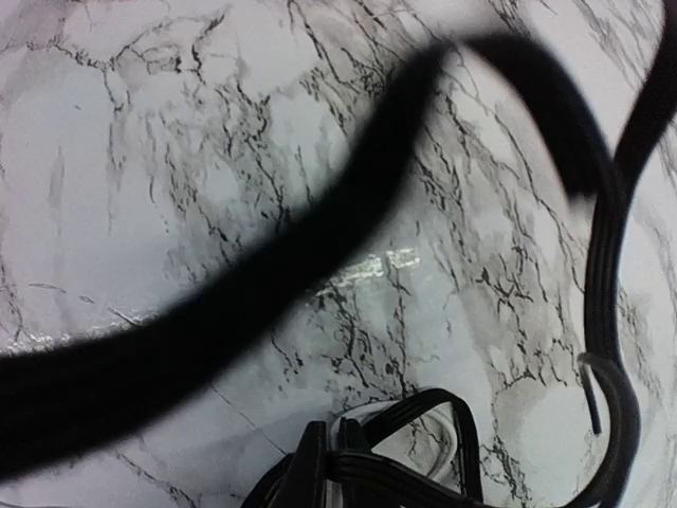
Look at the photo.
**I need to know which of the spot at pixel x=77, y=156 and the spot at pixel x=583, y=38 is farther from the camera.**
the spot at pixel x=583, y=38

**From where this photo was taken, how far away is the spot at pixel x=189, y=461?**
~0.090 metres

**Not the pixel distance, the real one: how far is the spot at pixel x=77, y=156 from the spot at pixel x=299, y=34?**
~0.085 metres

